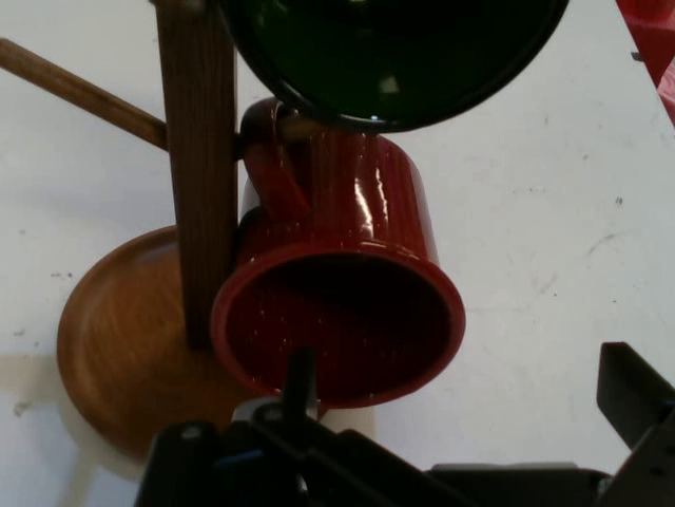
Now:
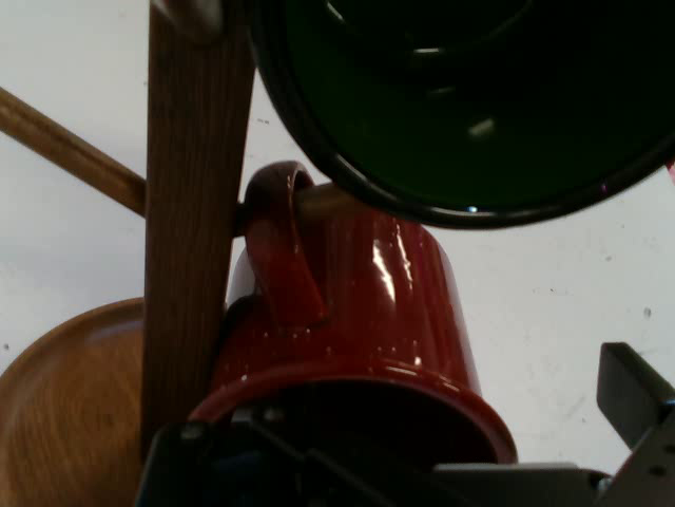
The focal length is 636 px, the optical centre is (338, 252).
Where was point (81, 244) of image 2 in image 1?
[117, 187]
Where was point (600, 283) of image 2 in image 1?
[575, 179]
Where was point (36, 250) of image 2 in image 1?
[80, 195]
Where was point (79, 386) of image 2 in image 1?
[133, 297]
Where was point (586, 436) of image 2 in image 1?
[557, 308]
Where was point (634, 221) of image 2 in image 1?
[610, 120]
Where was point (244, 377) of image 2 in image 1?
[252, 259]
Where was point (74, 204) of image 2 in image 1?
[105, 153]
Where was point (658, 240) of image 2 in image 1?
[632, 135]
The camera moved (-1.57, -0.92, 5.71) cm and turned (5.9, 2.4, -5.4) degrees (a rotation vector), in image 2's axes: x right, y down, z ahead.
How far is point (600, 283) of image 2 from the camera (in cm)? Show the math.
In image 1: (575, 179)
Lens distortion: small
With the camera's turn undone = (575, 179) rotated by (-5.9, -2.4, 5.4) degrees = (547, 266)
Disparity in x = 547 − 600 = -53 px
Pixels from centre = 547 − 338 = 209 px
Depth = (focal length × move right − pixels from centre × move ahead) ÷ disparity = (636 × (-1.57) − 209 × 5.71) ÷ (-53) = (-998.52 − 1193.39) ÷ (-53) = -2191.91 ÷ (-53) = 41.4 cm
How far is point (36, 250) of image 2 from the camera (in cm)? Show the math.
In image 1: (80, 195)
Lens distortion: small
With the camera's turn undone = (80, 195) rotated by (-5.9, -2.4, 5.4) degrees = (54, 235)
Disparity in x = 54 − 36 = 18 px
Pixels from centre = 54 − 338 = -284 px
Depth = (focal length × move right − pixels from centre × move ahead) ÷ disparity = (636 × (-1.57) − (-284) × 5.71) ÷ 18 = (-998.52 − (-1621.64)) ÷ 18 = 623.12 ÷ 18 = 34.6 cm
